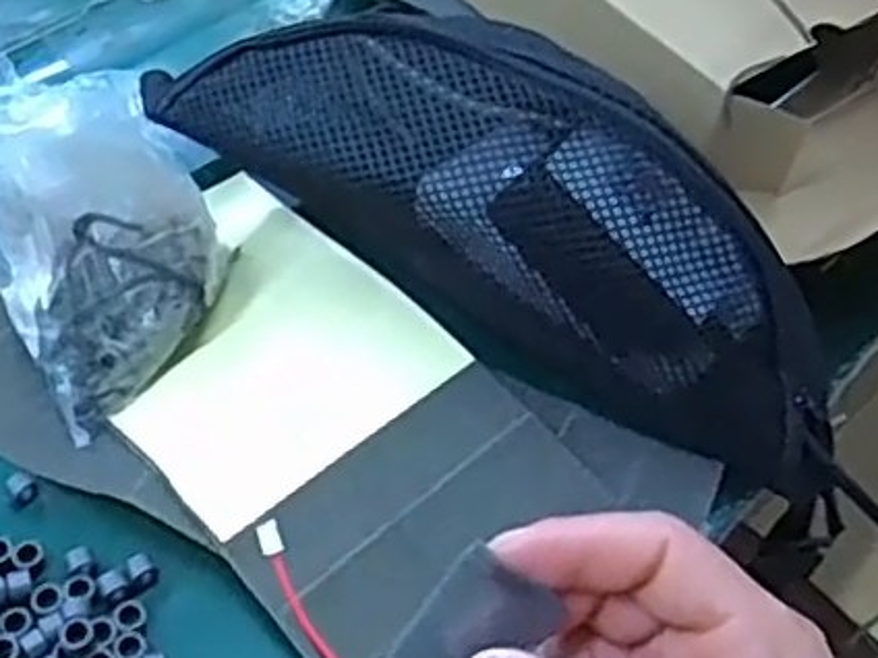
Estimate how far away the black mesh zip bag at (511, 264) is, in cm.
45.8
